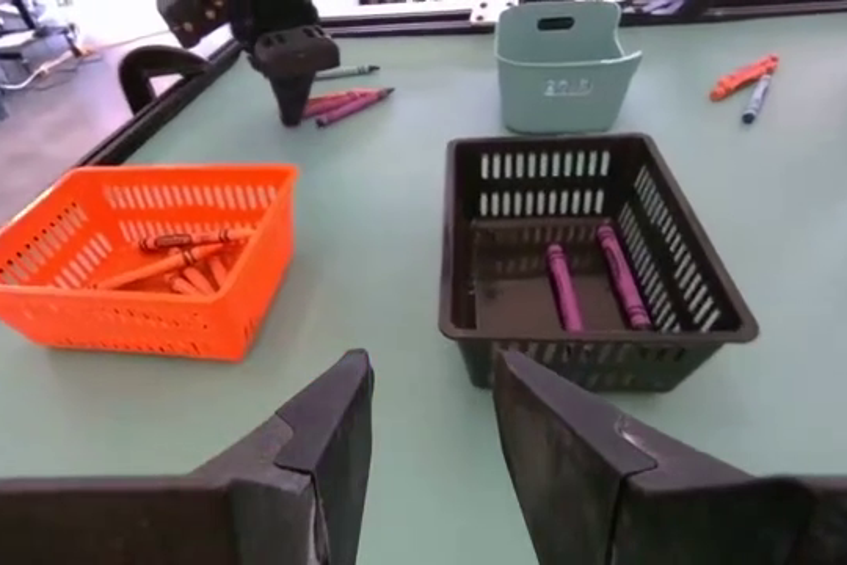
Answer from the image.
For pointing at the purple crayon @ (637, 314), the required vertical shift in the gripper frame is down.
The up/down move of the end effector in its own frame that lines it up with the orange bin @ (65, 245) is 2.5 centimetres down.
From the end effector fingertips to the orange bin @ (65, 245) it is 28.7 centimetres.
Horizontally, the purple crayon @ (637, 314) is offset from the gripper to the right.
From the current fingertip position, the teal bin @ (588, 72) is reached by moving 13.4 centimetres to the right, 7.7 centimetres up and 29.4 centimetres forward.
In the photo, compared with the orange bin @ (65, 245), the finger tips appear lower.
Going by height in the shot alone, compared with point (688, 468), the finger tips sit higher.
